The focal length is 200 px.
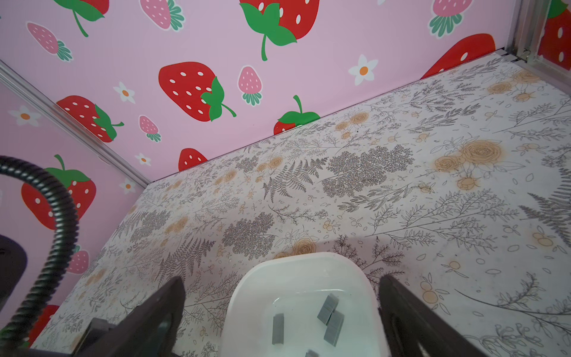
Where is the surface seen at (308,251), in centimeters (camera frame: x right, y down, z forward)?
(4.0, 11.1, 30.4)

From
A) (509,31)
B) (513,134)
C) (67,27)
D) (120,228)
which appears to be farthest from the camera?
(120,228)

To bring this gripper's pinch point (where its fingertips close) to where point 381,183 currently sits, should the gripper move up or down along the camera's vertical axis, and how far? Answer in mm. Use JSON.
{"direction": "up", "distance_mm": 35}

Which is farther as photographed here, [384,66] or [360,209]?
[384,66]

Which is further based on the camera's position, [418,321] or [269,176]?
[269,176]

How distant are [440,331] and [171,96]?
705 mm

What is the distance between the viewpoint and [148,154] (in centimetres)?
77.3

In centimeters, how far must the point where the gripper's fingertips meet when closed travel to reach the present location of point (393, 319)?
4.9

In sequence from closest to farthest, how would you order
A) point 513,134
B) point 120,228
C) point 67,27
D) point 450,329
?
point 450,329
point 513,134
point 67,27
point 120,228

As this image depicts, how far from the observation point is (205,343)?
287 millimetres

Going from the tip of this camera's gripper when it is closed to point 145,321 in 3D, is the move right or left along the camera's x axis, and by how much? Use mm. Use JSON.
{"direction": "left", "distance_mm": 46}

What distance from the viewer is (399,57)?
1.460 feet

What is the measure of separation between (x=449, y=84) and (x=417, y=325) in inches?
18.63

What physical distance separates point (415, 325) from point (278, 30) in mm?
516

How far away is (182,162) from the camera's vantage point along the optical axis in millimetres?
773

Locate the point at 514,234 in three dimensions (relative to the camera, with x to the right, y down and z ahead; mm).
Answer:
(240, 60, 206)

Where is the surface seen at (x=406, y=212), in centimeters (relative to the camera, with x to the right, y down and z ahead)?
(16.9, 5.0, 27.2)

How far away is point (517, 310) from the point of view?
0.17m

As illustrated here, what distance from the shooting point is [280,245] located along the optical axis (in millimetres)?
334

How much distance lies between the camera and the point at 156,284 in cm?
42.0

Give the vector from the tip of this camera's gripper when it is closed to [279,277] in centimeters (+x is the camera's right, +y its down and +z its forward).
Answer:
(-0.2, 7.3, 15.9)

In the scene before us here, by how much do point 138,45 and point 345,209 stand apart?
62.3cm

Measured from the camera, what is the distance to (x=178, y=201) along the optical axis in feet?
2.02

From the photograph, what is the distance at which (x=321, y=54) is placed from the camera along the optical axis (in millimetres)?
464

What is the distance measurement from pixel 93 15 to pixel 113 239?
0.60 metres

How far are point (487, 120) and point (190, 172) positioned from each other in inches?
29.81
